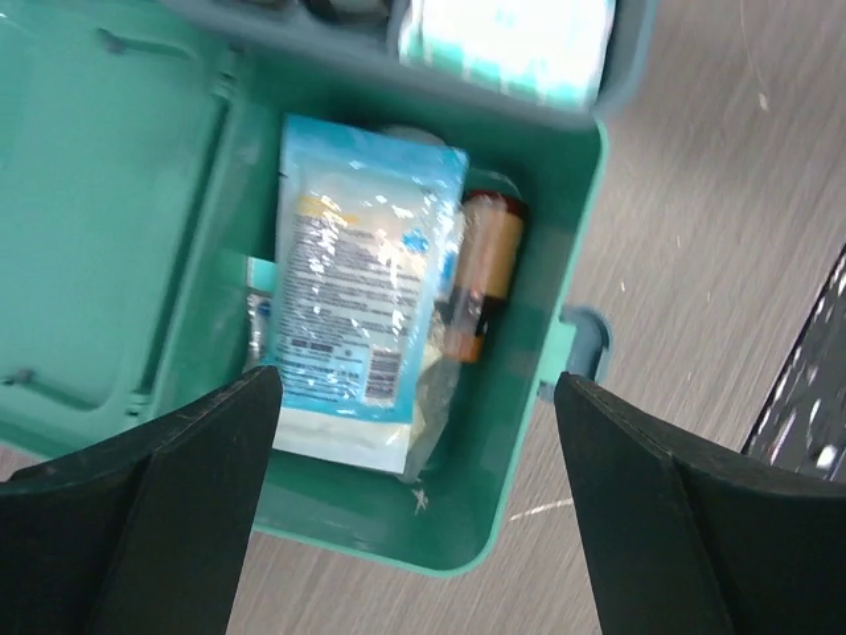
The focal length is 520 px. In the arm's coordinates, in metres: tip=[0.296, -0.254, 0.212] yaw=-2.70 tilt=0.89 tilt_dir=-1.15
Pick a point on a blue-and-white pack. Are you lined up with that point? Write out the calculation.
Blue-and-white pack: at (368, 199)
Where the gripper would land if lowered straight down: (410, 353)
Error right in the image ≈ -0.022 m
Error up in the image ≈ 0.079 m
Image right, in the arm's axes = (cos(yaw), sin(yaw)) = (cos(-2.70), sin(-2.70)) = (-0.904, -0.427)
Image up, in the arm's axes = (-sin(yaw), cos(yaw)) = (0.427, -0.904)
Move = error right × image right + error up × image up = -0.022 × (-0.904, -0.427) + 0.079 × (0.427, -0.904) = (0.054, -0.062) m
Goal = tip + move = (0.296, -0.254) + (0.054, -0.062) = (0.350, -0.316) m
Length of the move = √(0.054² + (-0.062)²) = 0.082 m
Lined up (within 0.02 m)? 0.082 ≥ 0.02, so no
